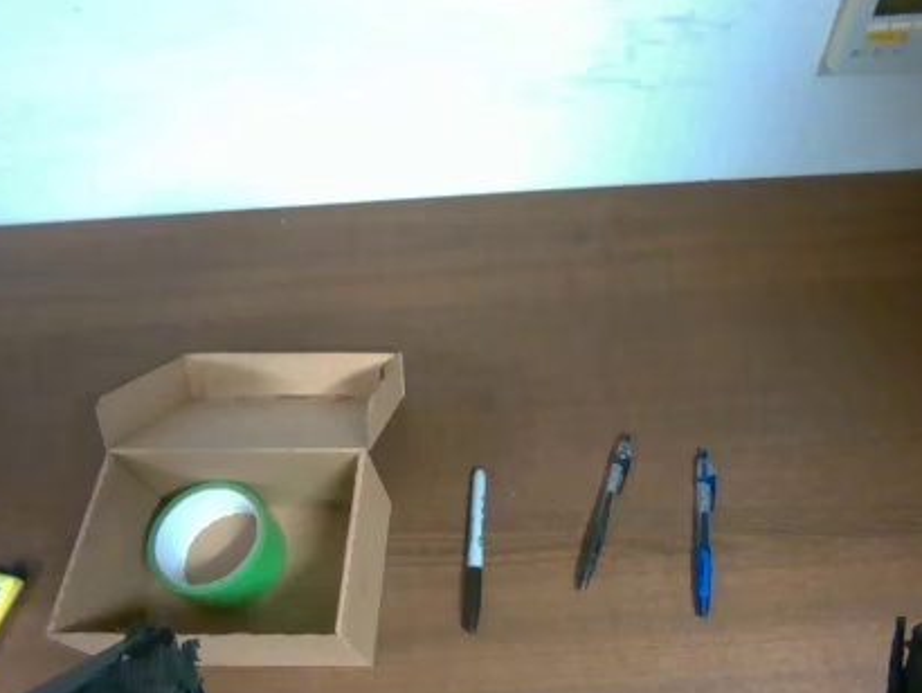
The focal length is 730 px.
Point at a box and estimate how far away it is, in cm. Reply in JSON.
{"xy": [264, 421], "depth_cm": 59.0}
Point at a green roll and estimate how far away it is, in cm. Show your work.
Location: (208, 502)
Edges: (172, 500), (264, 592)
Size in the image = √((264 − 172)² + (592 − 500)²) = 130 px
Physical size ≈ 10.1 cm
Distance from the camera = focal length × physical size / size in the image = 730 × 10.1 / 130 = 56.7 cm
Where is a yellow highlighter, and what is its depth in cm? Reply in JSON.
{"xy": [3, 583], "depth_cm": 56.8}
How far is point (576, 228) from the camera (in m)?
0.778
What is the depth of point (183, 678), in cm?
9.5
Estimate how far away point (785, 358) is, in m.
0.690
